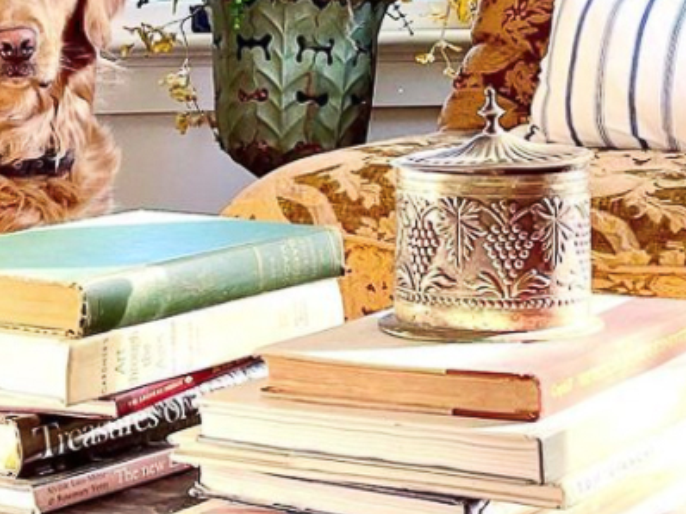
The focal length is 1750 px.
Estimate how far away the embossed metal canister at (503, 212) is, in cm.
106.0
